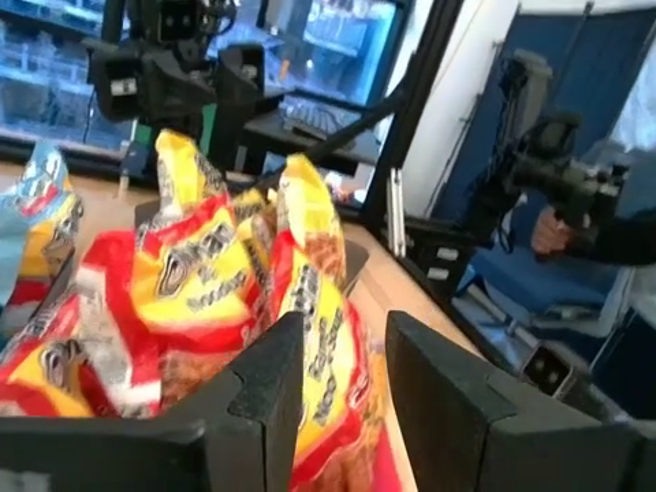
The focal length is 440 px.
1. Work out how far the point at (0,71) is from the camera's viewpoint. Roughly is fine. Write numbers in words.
two hundred sixty-one centimetres
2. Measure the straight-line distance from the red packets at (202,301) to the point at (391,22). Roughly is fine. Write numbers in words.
three hundred sixty-three centimetres
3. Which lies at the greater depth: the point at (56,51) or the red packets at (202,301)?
the point at (56,51)
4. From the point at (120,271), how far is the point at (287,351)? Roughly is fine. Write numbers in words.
eleven centimetres
